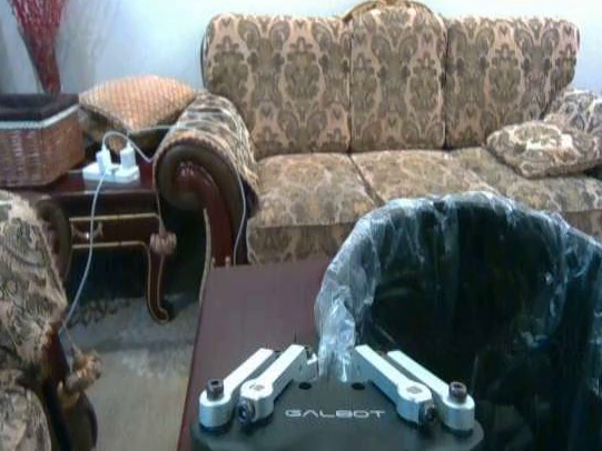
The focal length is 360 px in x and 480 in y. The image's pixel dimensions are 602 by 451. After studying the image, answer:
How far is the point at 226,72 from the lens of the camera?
1767 mm

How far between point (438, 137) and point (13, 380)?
1.905m

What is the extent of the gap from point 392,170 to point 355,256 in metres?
1.495

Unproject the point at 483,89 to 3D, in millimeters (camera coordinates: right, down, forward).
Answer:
(978, -549, 1910)

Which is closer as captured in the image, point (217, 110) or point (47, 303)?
point (47, 303)

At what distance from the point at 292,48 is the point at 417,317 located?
1.696m

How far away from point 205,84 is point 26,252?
115.6 centimetres

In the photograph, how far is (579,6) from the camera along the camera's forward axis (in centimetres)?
217.9

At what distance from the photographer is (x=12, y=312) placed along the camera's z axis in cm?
77.4

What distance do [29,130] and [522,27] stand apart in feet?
7.584

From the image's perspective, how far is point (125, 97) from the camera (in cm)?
162.5

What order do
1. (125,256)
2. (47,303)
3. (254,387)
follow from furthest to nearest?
(125,256)
(47,303)
(254,387)

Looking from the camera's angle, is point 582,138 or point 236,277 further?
point 582,138

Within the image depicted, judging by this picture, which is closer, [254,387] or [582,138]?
[254,387]

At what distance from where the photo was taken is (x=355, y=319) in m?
0.200

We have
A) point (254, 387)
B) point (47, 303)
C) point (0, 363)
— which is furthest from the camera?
point (47, 303)

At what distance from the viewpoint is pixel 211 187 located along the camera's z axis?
132.7 centimetres

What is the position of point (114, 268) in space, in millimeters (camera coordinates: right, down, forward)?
(-801, 137, 1553)

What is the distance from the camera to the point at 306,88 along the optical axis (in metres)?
1.829

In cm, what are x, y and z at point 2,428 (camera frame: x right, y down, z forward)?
(-56.6, 29.0, 69.1)

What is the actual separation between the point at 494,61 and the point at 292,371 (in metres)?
2.148

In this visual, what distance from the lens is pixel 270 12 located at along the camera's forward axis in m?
1.995

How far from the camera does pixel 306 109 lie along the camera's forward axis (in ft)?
6.042
